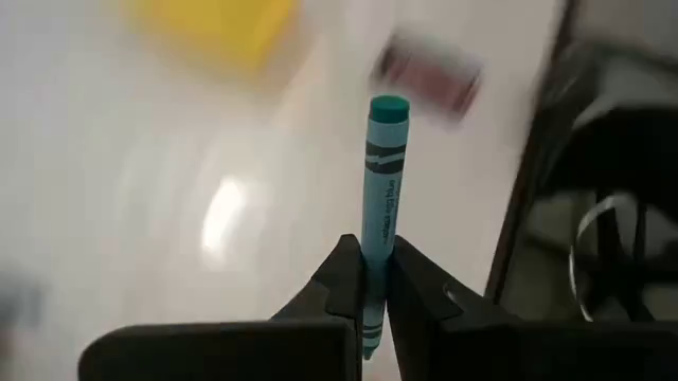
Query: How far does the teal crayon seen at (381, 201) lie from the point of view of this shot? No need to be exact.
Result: 8 cm
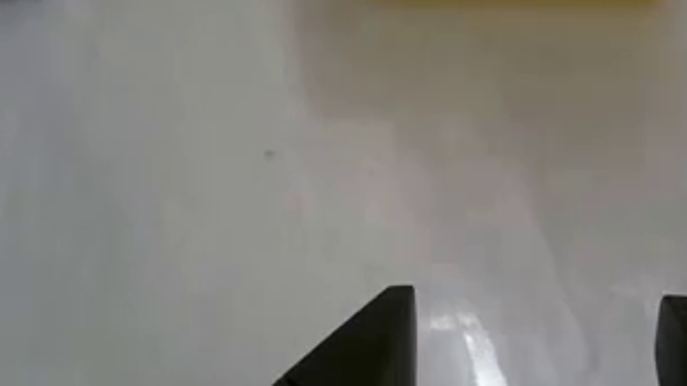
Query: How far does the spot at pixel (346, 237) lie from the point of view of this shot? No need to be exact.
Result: 21 cm
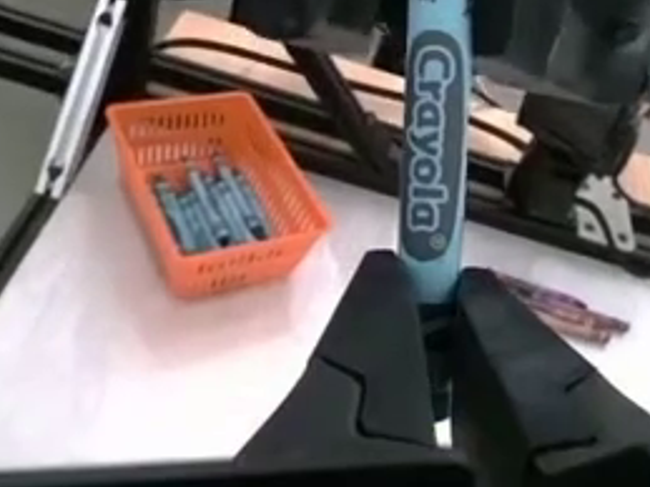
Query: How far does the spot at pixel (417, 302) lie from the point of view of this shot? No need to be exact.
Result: 10 cm
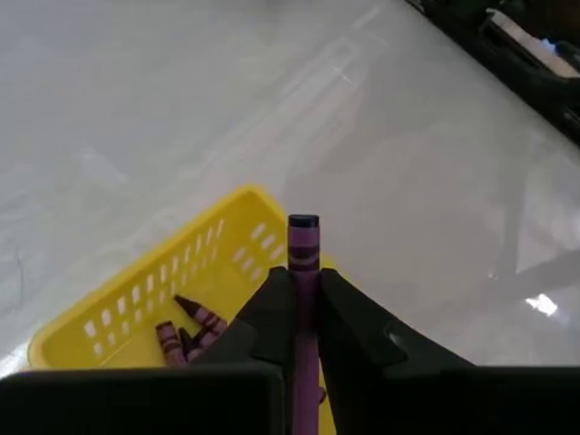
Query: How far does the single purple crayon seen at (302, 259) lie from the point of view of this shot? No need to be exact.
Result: 10 cm
